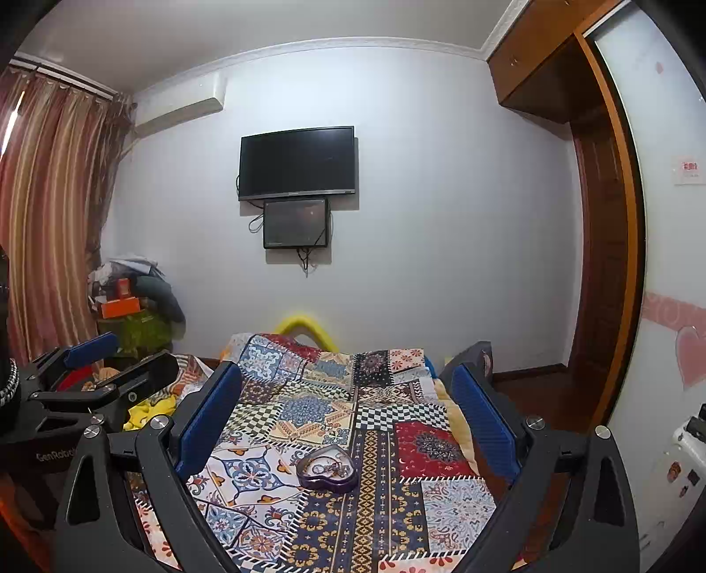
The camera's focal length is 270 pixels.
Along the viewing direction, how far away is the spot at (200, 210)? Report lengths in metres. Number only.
1.65
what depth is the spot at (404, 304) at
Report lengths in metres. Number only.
1.67
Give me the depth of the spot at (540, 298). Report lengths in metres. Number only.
1.61
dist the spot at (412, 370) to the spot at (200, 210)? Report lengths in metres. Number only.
1.66
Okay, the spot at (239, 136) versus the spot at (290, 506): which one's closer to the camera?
spot at (290, 506)
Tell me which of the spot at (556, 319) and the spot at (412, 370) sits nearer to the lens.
spot at (412, 370)
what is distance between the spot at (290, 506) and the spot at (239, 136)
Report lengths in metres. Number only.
1.97
